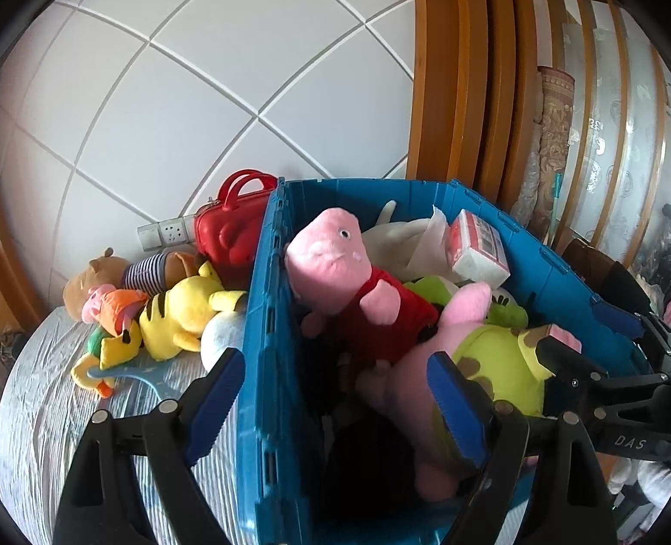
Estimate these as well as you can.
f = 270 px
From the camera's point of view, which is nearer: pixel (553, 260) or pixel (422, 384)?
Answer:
Pixel (422, 384).
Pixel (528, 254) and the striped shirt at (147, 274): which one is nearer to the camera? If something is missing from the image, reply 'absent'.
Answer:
Pixel (528, 254).
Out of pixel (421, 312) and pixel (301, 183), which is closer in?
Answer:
Pixel (421, 312).
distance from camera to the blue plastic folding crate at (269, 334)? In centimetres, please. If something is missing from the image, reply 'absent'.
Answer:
Approx. 17.8 centimeters.
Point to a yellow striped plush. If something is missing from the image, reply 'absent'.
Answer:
(178, 316)
